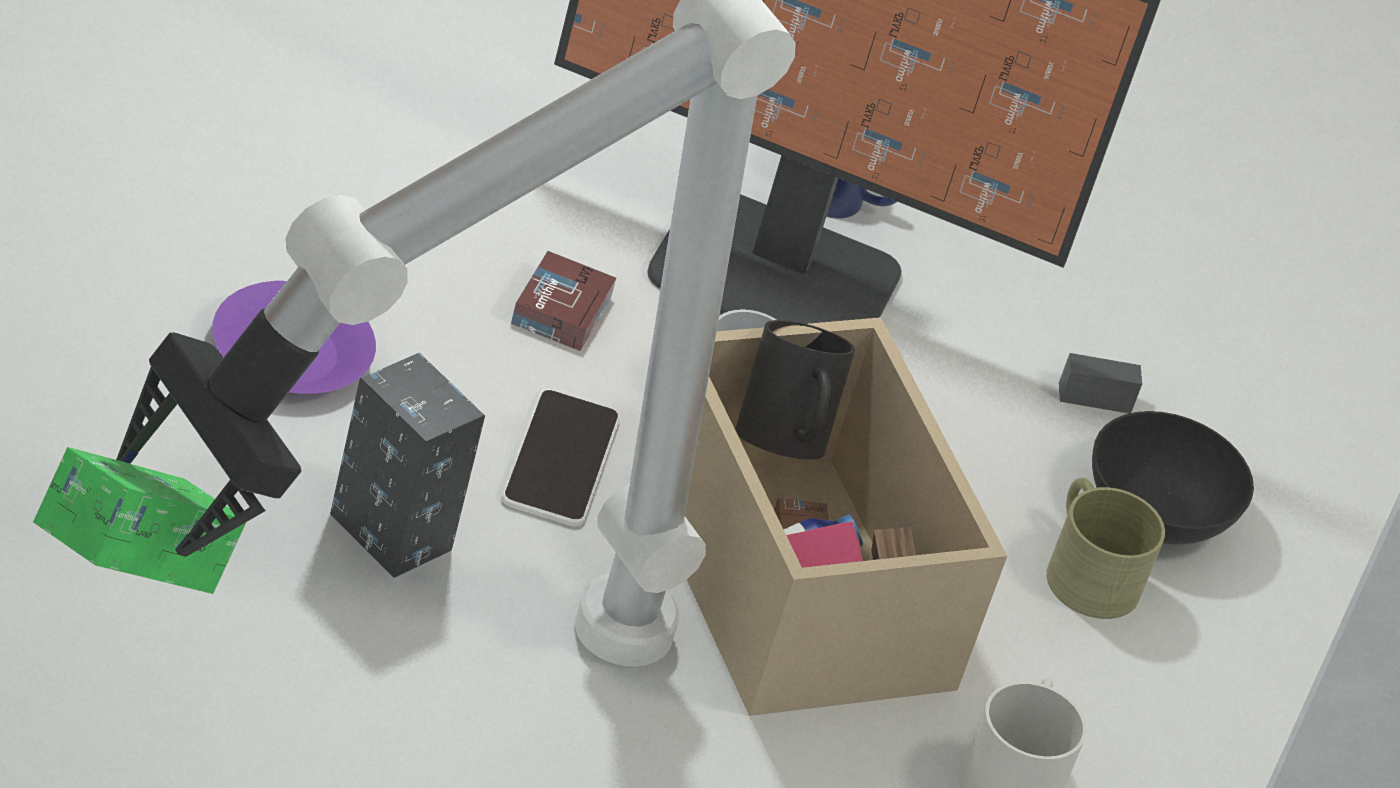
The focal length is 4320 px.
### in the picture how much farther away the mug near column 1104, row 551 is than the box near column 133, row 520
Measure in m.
0.61 m

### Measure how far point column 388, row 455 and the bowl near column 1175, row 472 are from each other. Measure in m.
0.80 m

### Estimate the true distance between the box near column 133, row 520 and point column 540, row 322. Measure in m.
0.83 m

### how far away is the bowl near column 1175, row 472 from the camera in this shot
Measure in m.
4.05 m

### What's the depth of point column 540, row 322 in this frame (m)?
4.01 m

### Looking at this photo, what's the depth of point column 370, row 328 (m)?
3.94 m

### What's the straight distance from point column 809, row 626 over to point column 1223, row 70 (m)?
1.14 m

